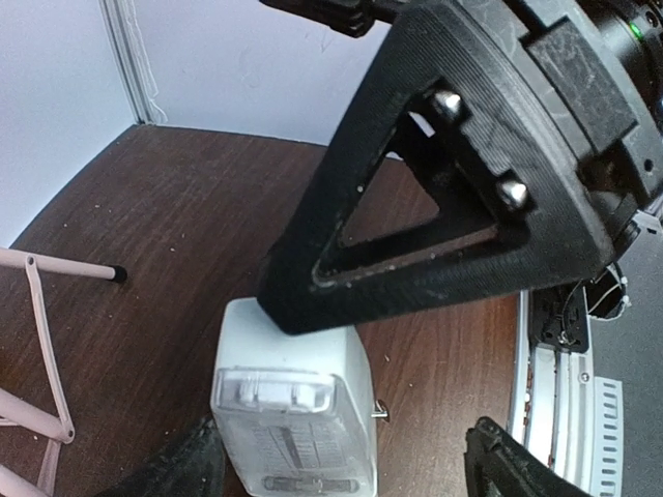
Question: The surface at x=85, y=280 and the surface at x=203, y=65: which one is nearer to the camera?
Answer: surface at x=85, y=280

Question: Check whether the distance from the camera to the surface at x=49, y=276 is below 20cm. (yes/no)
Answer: no

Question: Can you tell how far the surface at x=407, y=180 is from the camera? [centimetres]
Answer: 45.4

